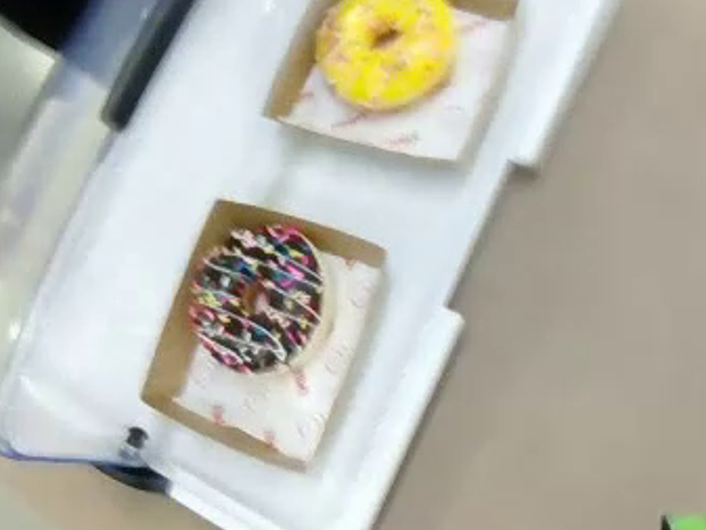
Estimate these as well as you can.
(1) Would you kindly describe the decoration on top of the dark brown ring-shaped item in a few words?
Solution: White drizzled lines and colourful sprinkles
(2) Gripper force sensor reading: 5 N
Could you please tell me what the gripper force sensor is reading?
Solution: The gripper force sensor is reading 5 N.
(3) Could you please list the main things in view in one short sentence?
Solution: There are two donuts in paper-lined cardboard boxes on a white tray, with a brown surface beside it.
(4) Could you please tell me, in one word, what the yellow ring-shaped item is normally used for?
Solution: Eating
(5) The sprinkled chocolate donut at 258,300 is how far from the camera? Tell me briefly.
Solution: 18 inches or so.
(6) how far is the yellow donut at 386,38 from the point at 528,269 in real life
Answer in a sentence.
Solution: My estimate is 7 inches.
